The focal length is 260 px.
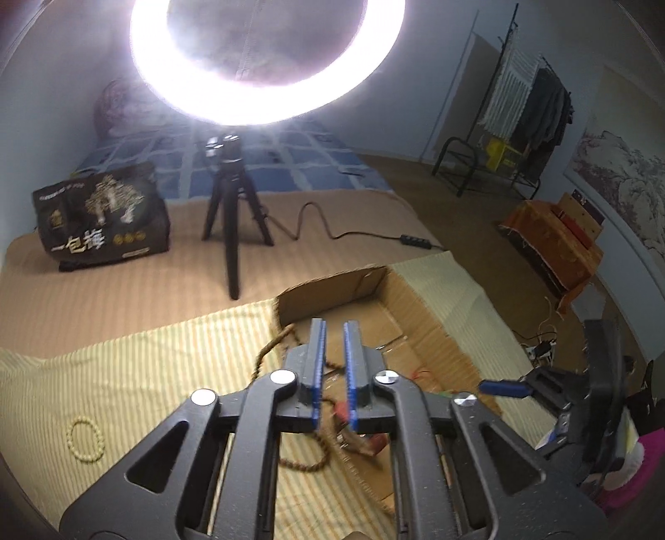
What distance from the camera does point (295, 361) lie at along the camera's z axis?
0.302 feet

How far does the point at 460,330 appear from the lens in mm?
359

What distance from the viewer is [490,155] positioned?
5.486 feet

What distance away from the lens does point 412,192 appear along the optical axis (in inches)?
59.01

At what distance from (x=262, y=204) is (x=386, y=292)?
0.966ft

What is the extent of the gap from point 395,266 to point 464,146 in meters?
1.96

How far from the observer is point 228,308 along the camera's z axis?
1.016 feet

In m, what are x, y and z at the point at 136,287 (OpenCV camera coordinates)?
(-0.279, 0.035, 0.282)

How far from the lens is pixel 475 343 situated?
0.35 metres

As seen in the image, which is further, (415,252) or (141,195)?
(415,252)

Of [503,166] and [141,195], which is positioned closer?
[141,195]

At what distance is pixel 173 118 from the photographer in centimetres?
71.9

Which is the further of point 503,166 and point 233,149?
point 503,166

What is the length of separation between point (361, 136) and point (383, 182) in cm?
119.1

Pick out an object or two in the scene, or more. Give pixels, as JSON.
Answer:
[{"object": "ring light", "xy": [266, 62]}]

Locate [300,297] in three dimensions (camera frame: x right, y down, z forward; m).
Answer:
(-0.037, 0.039, 0.284)

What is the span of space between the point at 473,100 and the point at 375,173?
1792 millimetres

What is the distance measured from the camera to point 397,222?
21.66 inches
